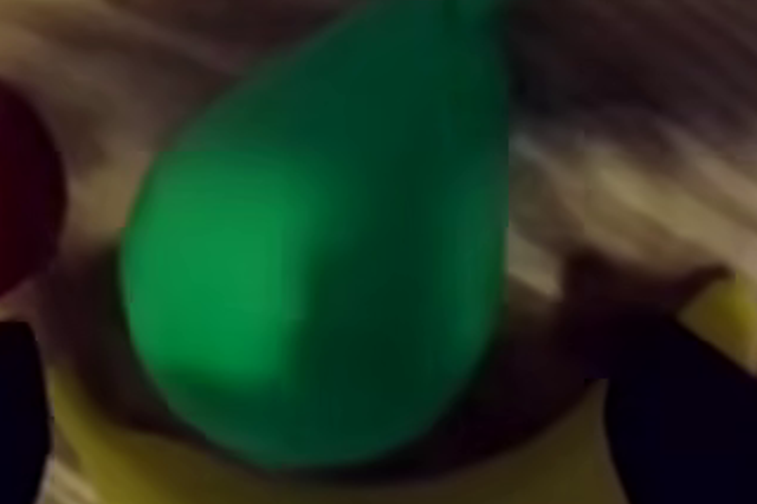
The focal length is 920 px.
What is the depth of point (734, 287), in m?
0.170
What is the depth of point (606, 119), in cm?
18.1
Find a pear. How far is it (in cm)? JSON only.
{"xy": [311, 244], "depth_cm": 13.7}
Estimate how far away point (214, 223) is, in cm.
14.1
